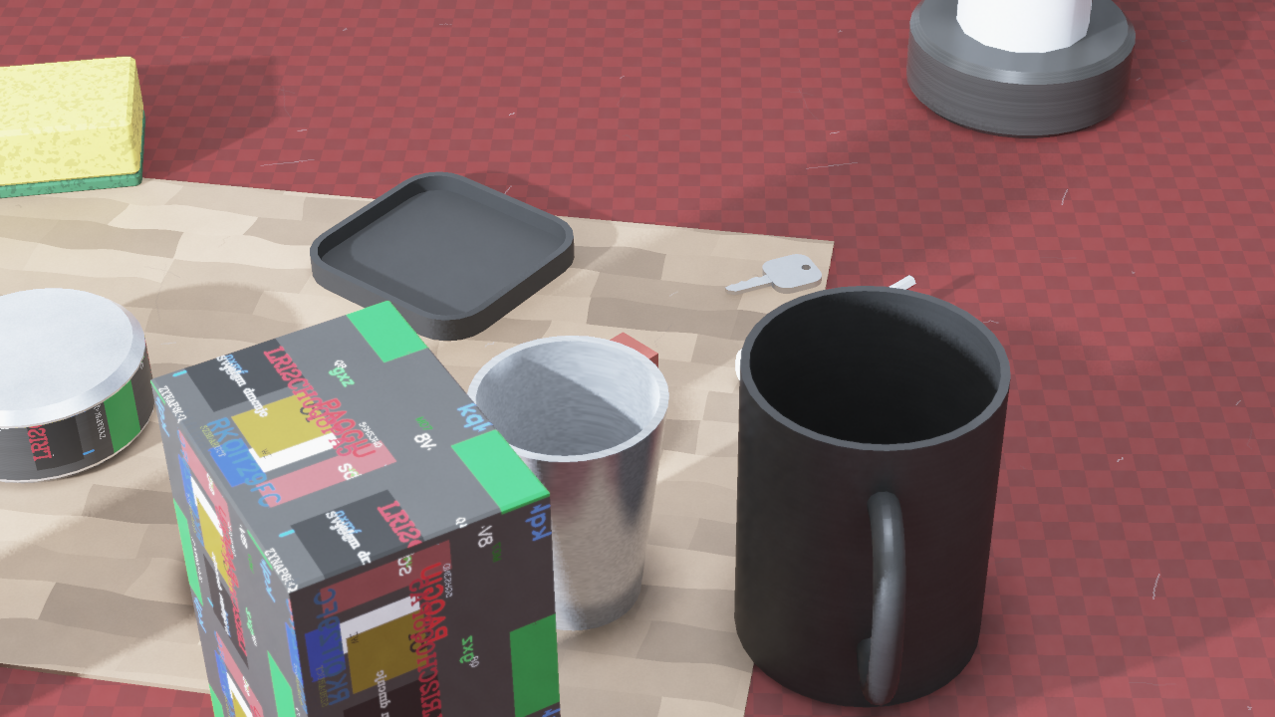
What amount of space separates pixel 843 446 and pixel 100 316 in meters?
0.33

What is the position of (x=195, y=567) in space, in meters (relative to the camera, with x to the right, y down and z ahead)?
(-0.125, 0.059, 0.608)

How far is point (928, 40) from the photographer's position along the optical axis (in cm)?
99.9

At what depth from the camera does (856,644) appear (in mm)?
693

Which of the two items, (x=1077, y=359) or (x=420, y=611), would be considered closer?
(x=420, y=611)

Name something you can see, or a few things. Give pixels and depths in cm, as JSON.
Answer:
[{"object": "cup", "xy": [591, 490], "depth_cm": 69.2}, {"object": "mug", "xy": [867, 492], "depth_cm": 65.4}]

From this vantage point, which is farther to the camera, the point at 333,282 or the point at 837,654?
the point at 333,282

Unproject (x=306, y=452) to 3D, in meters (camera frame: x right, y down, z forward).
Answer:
(-0.085, 0.024, 0.553)

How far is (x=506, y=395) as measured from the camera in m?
0.73

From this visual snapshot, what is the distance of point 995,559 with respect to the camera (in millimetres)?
770

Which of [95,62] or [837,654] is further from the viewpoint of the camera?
[95,62]

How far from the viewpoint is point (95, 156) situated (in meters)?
0.95

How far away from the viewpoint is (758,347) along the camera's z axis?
2.274ft

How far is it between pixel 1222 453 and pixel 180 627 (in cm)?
39.2

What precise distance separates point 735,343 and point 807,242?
0.259ft

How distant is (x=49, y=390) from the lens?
79.4 centimetres

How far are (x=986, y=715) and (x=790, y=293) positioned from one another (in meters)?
0.24

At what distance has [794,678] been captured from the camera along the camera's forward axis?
0.71 m
